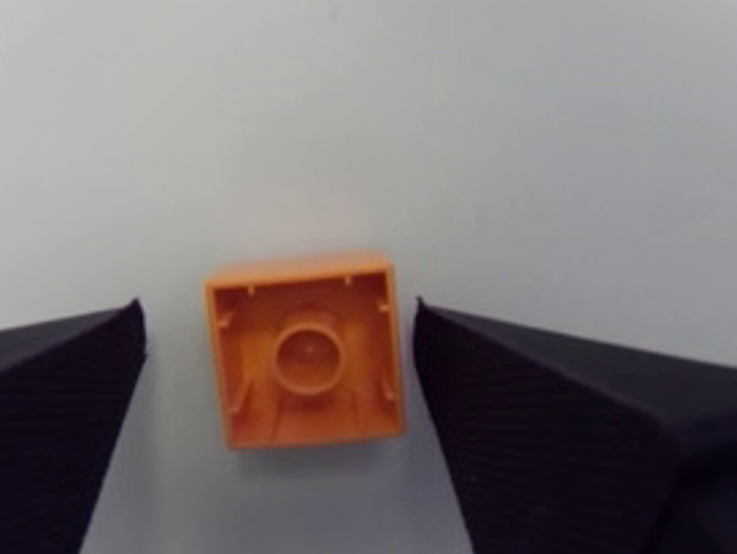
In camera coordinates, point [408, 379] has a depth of 12.8 centimeters.
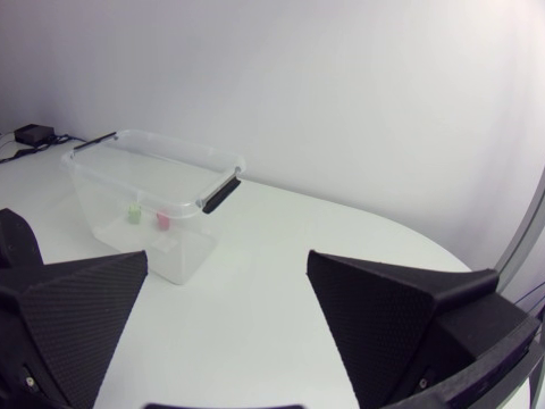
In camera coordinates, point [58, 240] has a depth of 38.7 centimeters.
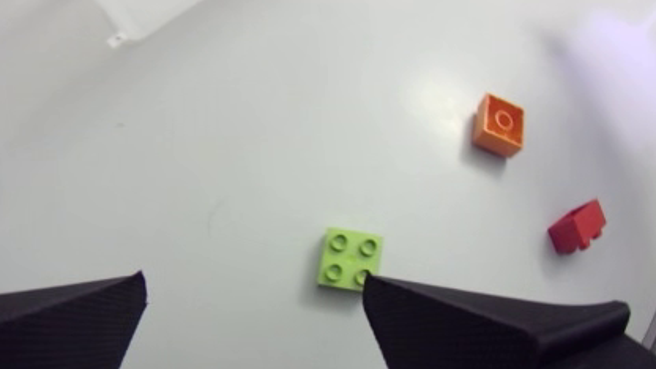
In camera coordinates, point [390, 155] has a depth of 22.8 centimeters.
